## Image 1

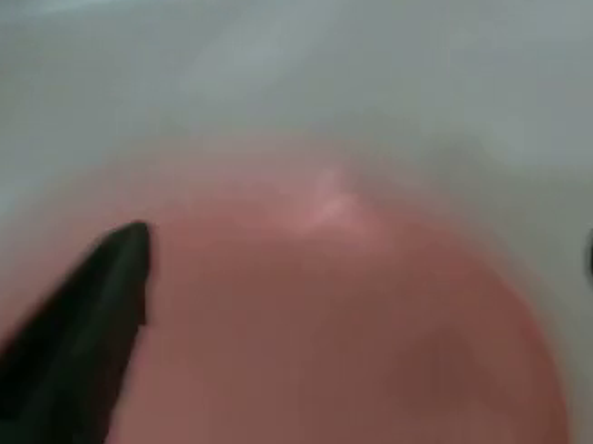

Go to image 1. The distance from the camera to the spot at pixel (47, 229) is 321 mm.
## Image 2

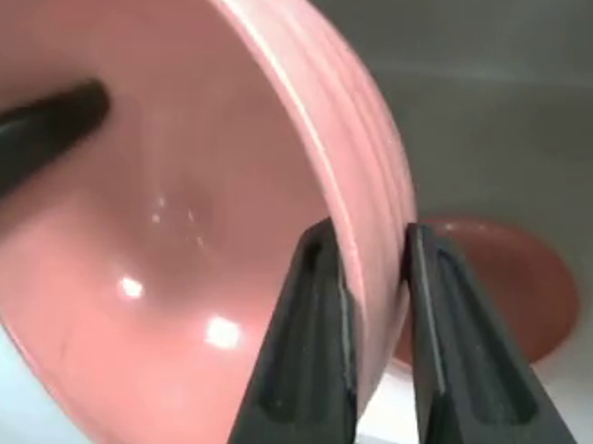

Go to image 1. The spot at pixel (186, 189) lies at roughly 314 mm from the camera.
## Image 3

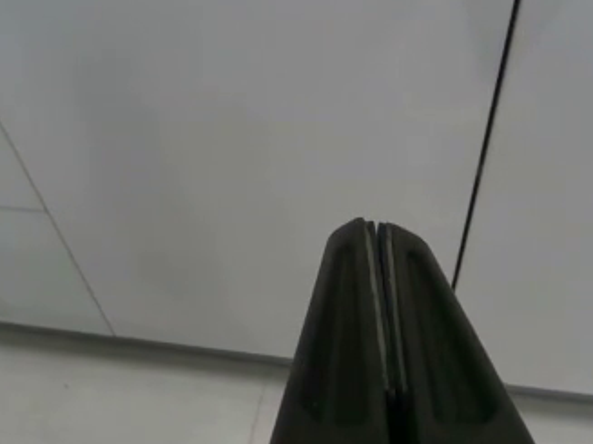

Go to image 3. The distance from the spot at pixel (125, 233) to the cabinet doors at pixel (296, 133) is 222 mm.
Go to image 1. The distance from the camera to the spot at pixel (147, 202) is 313 mm.
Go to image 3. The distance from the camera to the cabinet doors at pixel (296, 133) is 450 mm.
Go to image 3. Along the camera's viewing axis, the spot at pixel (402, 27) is 372 mm out.
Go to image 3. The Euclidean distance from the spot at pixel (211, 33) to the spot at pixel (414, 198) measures 199 mm.
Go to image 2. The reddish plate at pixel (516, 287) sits 447 mm from the camera.
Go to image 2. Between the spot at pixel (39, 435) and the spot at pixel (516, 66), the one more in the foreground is the spot at pixel (39, 435).
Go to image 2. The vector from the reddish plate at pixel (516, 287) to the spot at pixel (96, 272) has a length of 343 mm.
